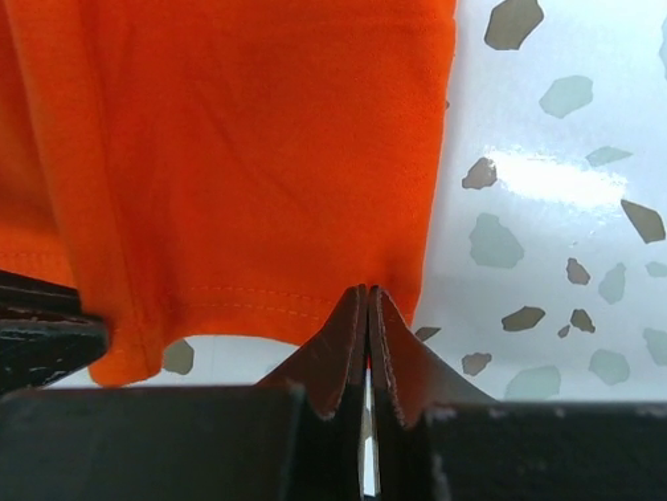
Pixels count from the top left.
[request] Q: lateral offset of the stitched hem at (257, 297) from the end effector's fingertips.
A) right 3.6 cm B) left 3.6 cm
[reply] B
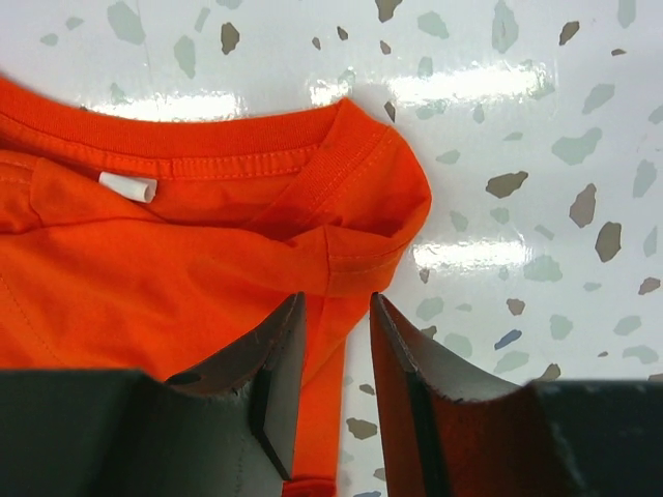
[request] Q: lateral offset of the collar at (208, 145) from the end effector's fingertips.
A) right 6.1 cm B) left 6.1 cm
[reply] B
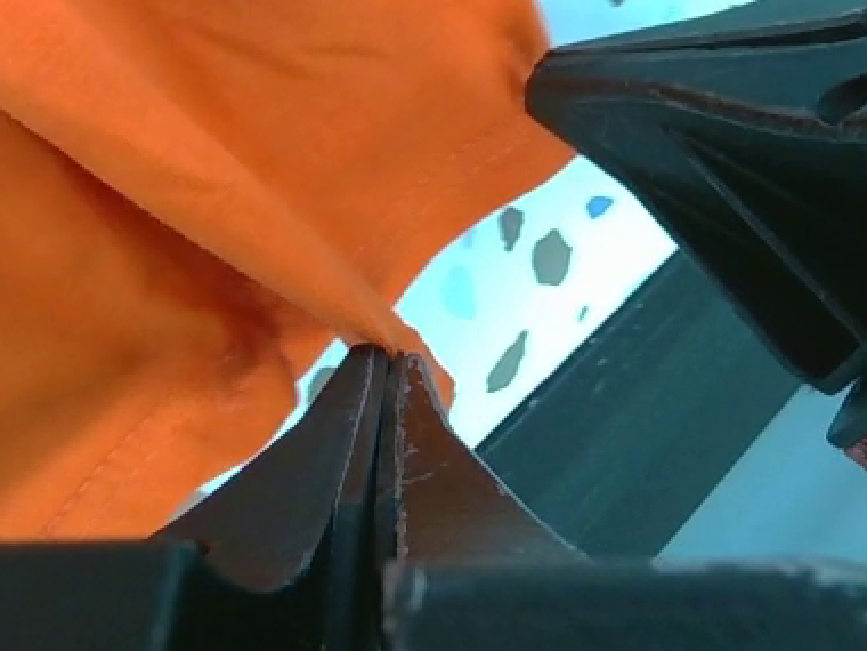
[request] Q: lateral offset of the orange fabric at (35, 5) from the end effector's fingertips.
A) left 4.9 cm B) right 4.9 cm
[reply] A
